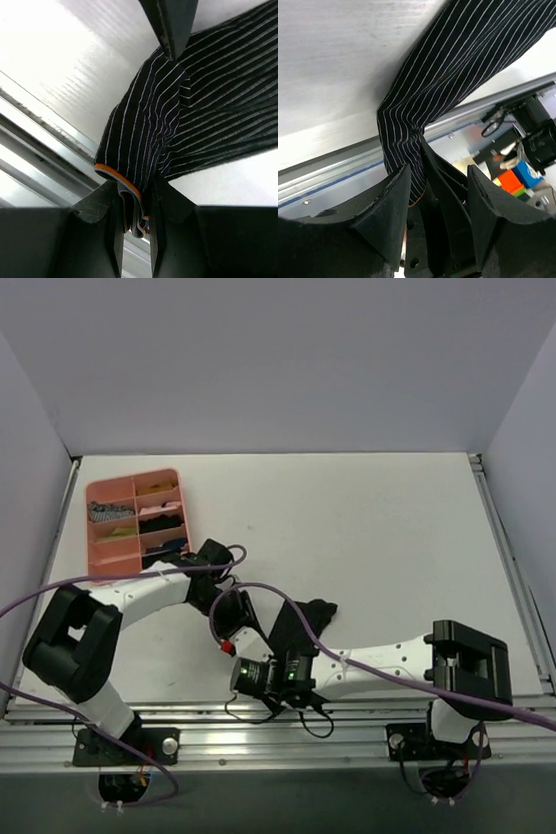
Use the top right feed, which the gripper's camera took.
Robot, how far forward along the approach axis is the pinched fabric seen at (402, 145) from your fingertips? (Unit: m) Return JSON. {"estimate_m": 0.035}
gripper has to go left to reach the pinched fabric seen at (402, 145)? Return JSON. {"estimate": true}
